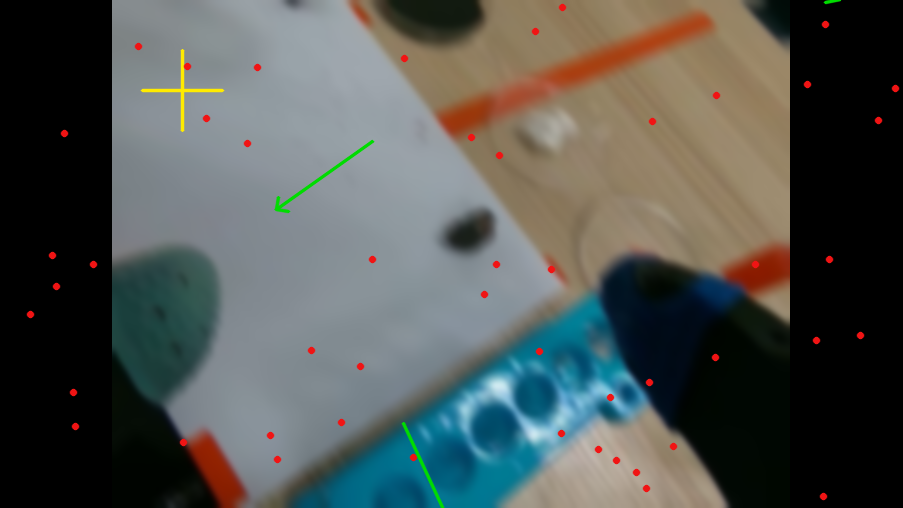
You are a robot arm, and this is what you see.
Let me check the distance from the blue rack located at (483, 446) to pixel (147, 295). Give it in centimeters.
Roughly 19.6 centimetres.
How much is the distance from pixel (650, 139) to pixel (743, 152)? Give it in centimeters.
Around 9.4 centimetres.
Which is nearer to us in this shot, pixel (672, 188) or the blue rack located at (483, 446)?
The blue rack located at (483, 446) sits closer.
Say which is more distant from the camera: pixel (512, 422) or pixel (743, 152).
pixel (743, 152)
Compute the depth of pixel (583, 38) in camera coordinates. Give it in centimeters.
The depth is 44.0 centimetres.
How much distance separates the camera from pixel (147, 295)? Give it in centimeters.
9.3 centimetres, roughly.
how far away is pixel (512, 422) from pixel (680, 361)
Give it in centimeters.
approx 18.3 centimetres
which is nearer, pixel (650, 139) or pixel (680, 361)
pixel (680, 361)
